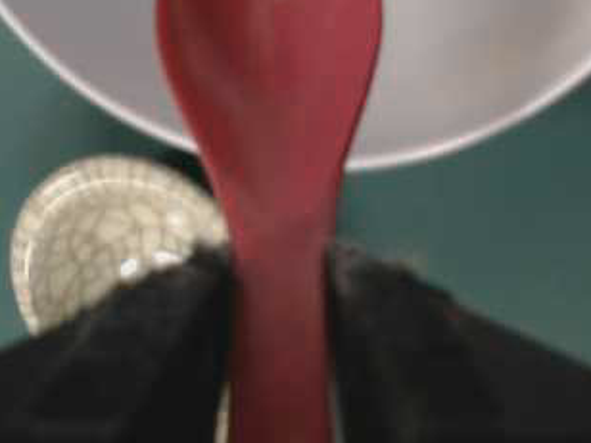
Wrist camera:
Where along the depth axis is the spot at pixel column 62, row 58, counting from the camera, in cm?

Close to 25.3 centimeters.

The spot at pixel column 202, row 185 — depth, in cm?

Roughly 33.5 centimeters.

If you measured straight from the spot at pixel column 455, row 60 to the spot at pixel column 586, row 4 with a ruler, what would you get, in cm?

3.1 centimeters or so.

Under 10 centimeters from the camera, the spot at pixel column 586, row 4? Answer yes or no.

no

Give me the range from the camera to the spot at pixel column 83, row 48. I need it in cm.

Roughly 25.7 centimeters.

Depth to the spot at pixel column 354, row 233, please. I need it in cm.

Roughly 33.1 centimeters from the viewpoint.

